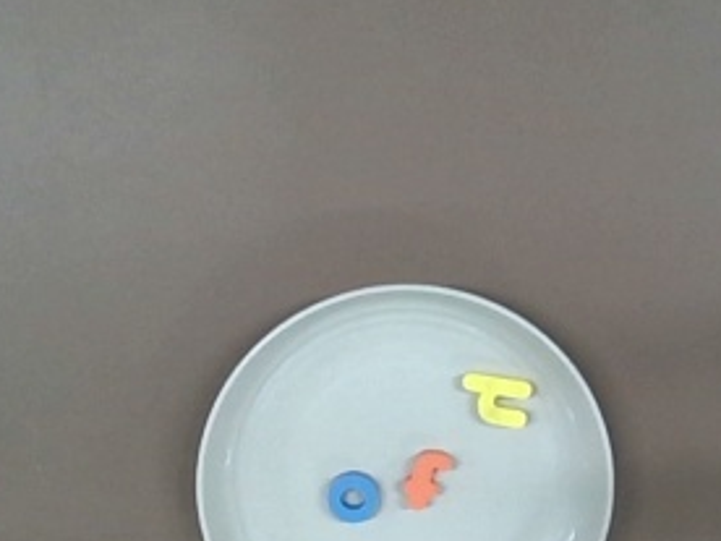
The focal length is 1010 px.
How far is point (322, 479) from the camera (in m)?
0.50
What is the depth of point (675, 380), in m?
0.50
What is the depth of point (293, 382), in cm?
48.8
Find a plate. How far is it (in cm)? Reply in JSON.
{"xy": [408, 463], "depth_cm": 49.8}
